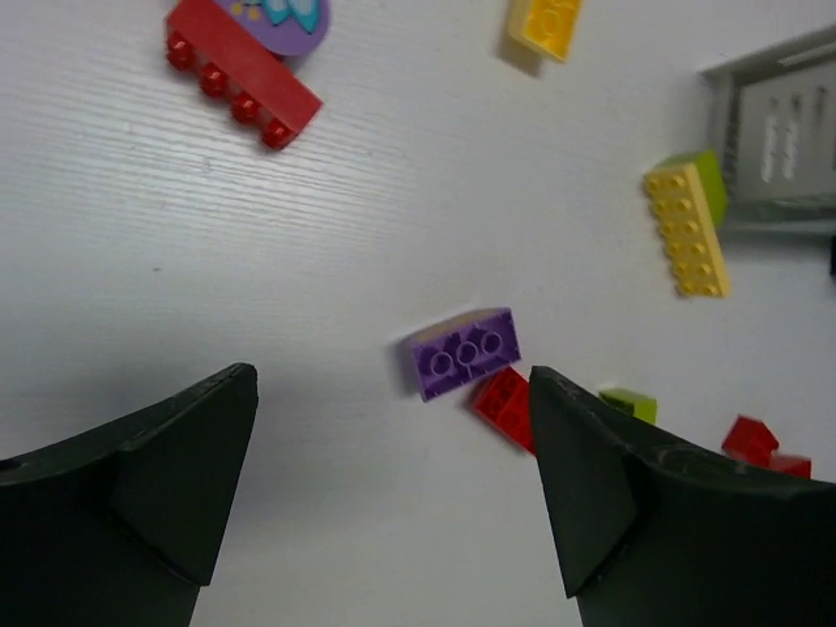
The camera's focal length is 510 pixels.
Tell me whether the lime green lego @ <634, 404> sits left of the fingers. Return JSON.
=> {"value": false}
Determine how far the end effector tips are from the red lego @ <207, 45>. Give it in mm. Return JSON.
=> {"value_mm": 154}
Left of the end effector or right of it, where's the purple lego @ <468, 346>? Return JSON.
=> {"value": "right"}
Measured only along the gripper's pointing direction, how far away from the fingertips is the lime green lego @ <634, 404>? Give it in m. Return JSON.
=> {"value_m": 0.083}
